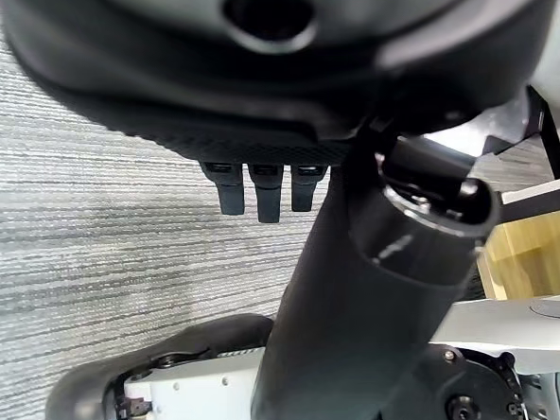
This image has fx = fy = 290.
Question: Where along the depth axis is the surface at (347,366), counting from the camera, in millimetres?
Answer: 71 millimetres

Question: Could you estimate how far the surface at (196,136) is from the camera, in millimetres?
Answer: 65 millimetres

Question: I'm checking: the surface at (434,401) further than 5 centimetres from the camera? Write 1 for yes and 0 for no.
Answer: 1

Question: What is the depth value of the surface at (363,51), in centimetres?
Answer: 4.4 centimetres

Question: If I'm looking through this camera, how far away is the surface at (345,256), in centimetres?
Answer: 6.0 centimetres

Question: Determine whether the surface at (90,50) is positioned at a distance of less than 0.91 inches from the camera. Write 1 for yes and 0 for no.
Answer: 0

